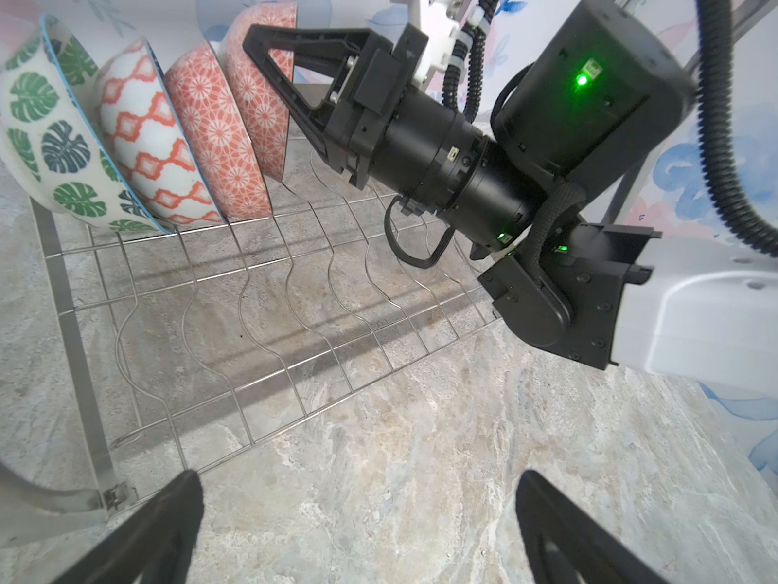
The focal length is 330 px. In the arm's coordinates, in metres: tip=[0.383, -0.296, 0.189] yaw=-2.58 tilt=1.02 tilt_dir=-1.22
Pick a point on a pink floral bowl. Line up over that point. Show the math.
Pink floral bowl: at (216, 141)
Going straight down, the gripper lands at: (284, 496)
Gap right in the picture ≈ -0.076 m
Gap up in the picture ≈ 0.179 m
Picture right, in the arm's axes = (cos(yaw), sin(yaw)) = (cos(-2.58), sin(-2.58)) = (-0.846, -0.533)
Picture up, in the arm's axes = (-sin(yaw), cos(yaw)) = (0.533, -0.846)
Move = gap right × picture right + gap up × picture up = -0.076 × (-0.846, -0.533) + 0.179 × (0.533, -0.846) = (0.160, -0.111) m
New position = tip + move = (0.383, -0.296) + (0.160, -0.111) = (0.543, -0.407) m
Length of the move = √(0.160² + (-0.111)²) = 0.195 m
Lined up before moving (within 0.02 m)? 0.195 ≥ 0.02, so no
